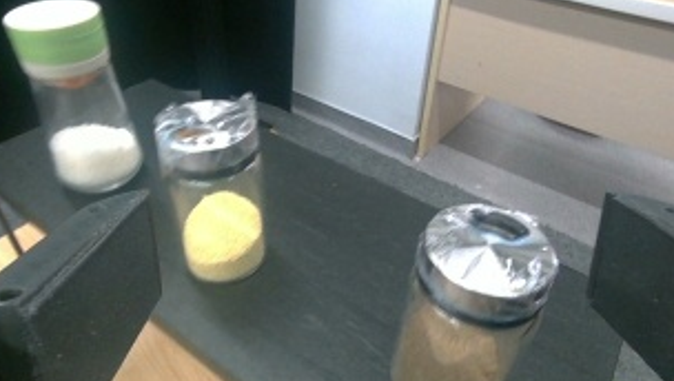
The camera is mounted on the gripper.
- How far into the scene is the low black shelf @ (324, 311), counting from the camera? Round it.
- 32 centimeters
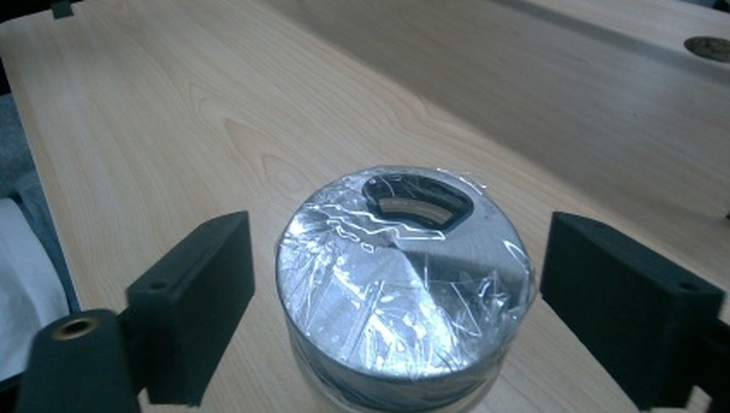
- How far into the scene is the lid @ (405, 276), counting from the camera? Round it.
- 9 centimeters
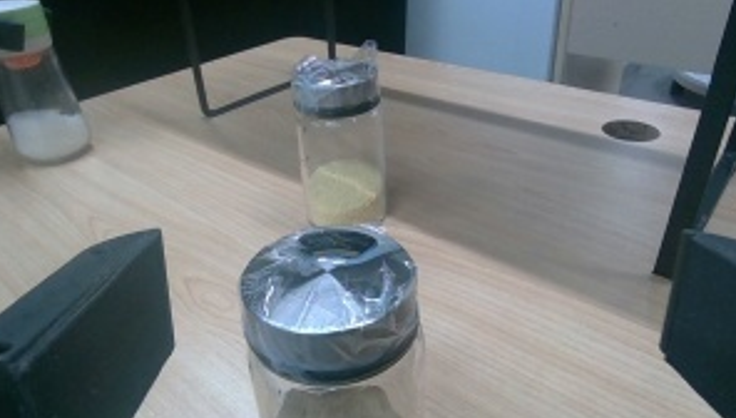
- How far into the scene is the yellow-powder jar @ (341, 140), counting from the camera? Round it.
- 36 centimeters
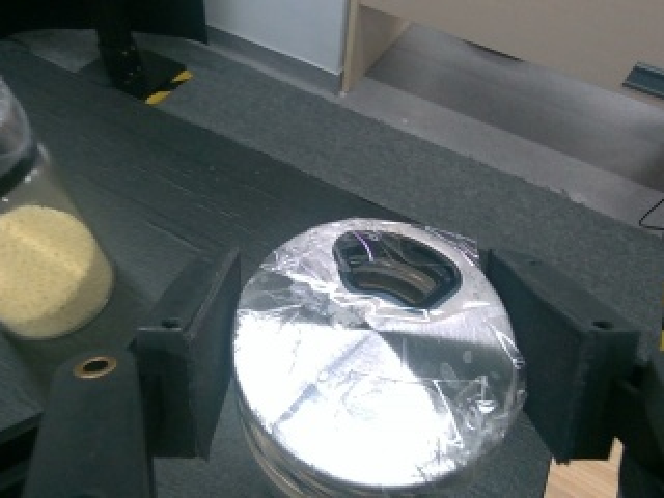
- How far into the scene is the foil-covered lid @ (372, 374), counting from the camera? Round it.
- 8 centimeters
